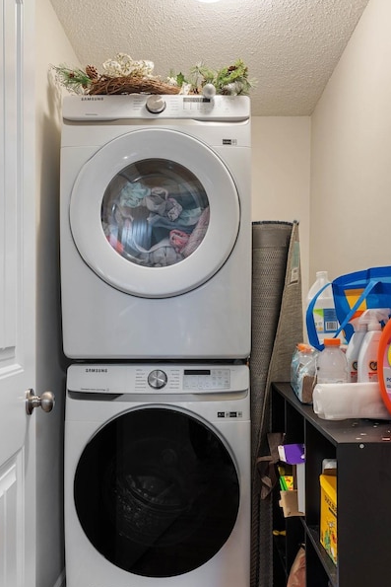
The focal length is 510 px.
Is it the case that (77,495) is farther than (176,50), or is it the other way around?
(176,50)

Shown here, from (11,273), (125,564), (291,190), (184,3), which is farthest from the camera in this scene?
(291,190)

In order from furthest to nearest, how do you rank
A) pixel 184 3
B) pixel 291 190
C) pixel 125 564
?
pixel 291 190 > pixel 184 3 > pixel 125 564

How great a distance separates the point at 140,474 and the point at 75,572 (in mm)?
416

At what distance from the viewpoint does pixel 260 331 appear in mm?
1876

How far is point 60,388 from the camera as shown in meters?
1.97

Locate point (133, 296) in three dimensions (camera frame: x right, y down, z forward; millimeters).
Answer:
(-210, 13, 1724)

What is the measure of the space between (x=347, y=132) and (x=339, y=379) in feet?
4.69

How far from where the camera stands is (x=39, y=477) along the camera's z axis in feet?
5.61

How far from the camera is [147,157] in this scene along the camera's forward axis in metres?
1.73

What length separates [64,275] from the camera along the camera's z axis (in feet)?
5.76

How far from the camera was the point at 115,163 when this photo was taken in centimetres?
174

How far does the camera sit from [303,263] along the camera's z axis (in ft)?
10.0

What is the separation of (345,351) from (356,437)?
1.28 feet

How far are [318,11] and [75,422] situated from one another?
1801mm

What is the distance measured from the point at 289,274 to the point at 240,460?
0.69 metres

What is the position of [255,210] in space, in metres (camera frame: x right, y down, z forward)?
(0.37, -0.50, 3.11)

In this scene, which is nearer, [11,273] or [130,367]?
[11,273]

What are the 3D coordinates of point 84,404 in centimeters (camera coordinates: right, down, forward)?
(-38, 38, 171)

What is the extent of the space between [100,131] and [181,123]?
277 millimetres

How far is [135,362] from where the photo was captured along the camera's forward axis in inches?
69.6

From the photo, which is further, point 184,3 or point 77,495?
point 184,3

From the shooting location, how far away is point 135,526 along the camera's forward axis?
1648mm
